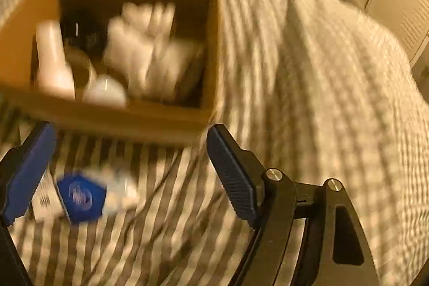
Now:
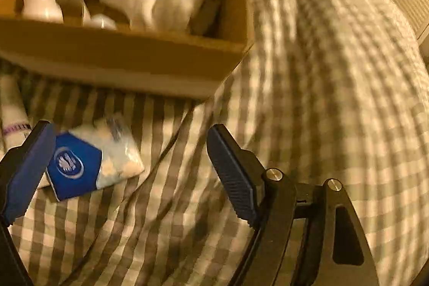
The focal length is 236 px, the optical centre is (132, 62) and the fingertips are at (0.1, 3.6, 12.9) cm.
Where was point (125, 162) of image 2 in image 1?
[125, 196]
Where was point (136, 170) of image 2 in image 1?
[133, 202]
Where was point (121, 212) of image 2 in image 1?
[122, 235]
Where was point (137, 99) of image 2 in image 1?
[135, 146]
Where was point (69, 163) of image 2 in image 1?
[80, 195]
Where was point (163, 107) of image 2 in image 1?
[157, 152]
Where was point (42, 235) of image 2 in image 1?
[57, 253]
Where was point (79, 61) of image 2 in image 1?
[88, 121]
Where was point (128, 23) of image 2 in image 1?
[127, 86]
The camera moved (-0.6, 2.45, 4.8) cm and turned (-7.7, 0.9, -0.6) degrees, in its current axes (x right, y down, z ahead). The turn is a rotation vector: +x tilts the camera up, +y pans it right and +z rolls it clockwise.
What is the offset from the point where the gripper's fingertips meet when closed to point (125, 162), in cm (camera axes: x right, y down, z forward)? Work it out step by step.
Same point in image 1: (125, 196)
Lens distortion: too large to triangulate
Depth by eye ≈ 16.3 cm
Right of the camera ≈ -0.5 cm
Down from the camera ≈ 7.4 cm
Offset = (right, down, depth) - fingertips = (-0.5, 7.4, 16.3) - (0.1, 3.6, 12.9) = (-0.6, 3.8, 3.4) cm
Would the fingertips close on that exact spot? no
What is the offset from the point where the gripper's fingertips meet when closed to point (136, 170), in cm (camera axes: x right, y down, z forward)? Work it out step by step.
Same point in image 1: (133, 202)
Lens distortion: too large to triangulate
Depth by eye ≈ 16.2 cm
Right of the camera ≈ 0.3 cm
Down from the camera ≈ 8.0 cm
Offset = (right, down, depth) - fingertips = (0.3, 8.0, 16.2) - (0.1, 3.6, 12.9) = (0.2, 4.4, 3.3) cm
Would the fingertips close on that exact spot? no
